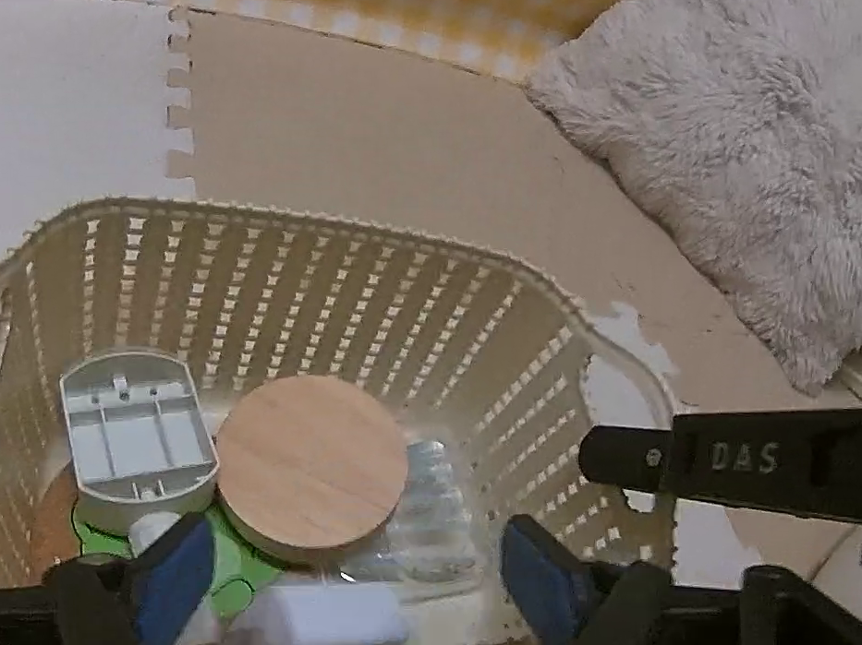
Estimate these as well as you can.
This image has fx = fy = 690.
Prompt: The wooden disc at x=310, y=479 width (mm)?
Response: 66 mm

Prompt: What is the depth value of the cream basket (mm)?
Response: 263 mm

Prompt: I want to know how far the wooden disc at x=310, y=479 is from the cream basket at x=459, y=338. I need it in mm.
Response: 81 mm

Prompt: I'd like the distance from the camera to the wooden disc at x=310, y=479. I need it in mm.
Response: 227 mm

